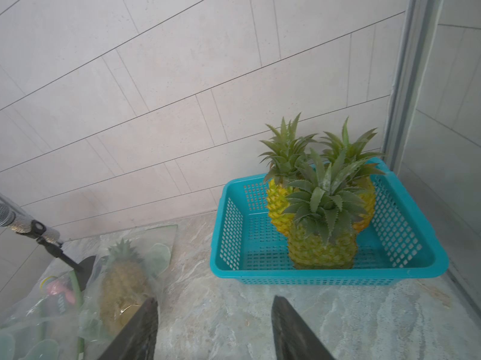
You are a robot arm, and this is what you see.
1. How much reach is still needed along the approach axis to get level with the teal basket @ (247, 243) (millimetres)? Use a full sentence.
The gripper's remaining advance to be level with the teal basket @ (247, 243) is 352 mm.
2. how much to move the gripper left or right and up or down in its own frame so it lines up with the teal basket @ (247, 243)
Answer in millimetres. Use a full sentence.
To center the teal basket @ (247, 243) on the tool axis, the gripper moves 81 mm right and 261 mm down.
